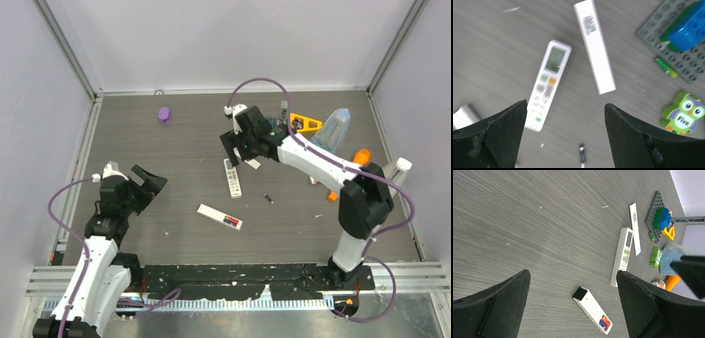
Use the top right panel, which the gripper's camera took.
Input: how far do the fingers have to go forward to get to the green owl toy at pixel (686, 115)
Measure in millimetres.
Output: 47 mm.
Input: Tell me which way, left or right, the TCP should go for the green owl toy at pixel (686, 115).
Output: Right.
